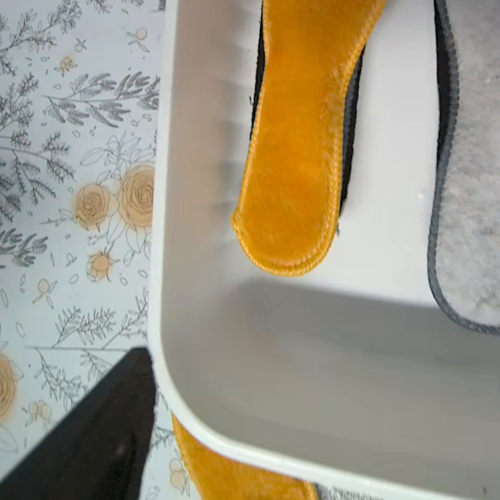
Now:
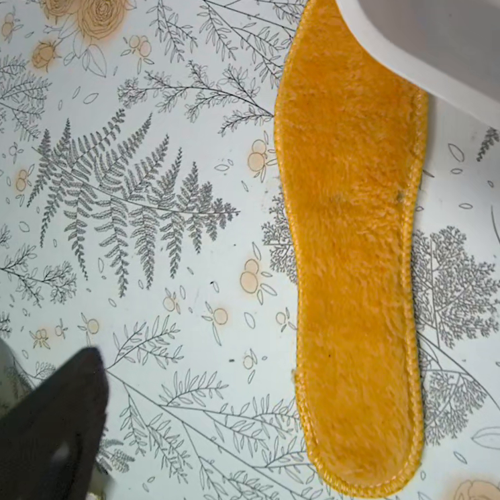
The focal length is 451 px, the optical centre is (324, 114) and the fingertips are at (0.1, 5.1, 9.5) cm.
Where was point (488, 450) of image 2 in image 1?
out of view
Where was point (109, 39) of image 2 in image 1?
[8, 414]
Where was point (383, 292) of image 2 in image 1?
out of view
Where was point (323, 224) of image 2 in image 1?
out of view
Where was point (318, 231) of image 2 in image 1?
out of view
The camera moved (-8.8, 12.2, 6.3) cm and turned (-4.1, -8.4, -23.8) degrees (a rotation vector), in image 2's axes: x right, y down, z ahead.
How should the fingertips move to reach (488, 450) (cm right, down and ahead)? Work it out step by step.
Match in image 1: out of view, so can't triangulate
Depth by eye ≈ 19.4 cm
Right of the camera ≈ 7.1 cm
Down from the camera ≈ 13.5 cm
From the fingertips = (right, down, depth) - fingertips = (7.1, 13.5, 19.4) - (0.1, 5.1, 9.5) = (7.0, 8.4, 9.9) cm
Between the fingers? no
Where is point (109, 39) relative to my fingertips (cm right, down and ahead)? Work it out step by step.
Match in image 1: (8, 414)
Lens distortion: small, but non-square pixels can throw off triangulation
Depth by eye ≈ 29.6 cm
Right of the camera ≈ -14.2 cm
Down from the camera ≈ -4.6 cm
From the fingertips = (right, down, depth) - fingertips = (-14.2, -4.6, 29.6) - (0.1, 5.1, 9.5) = (-14.3, -9.7, 20.1) cm
Between the fingers? no
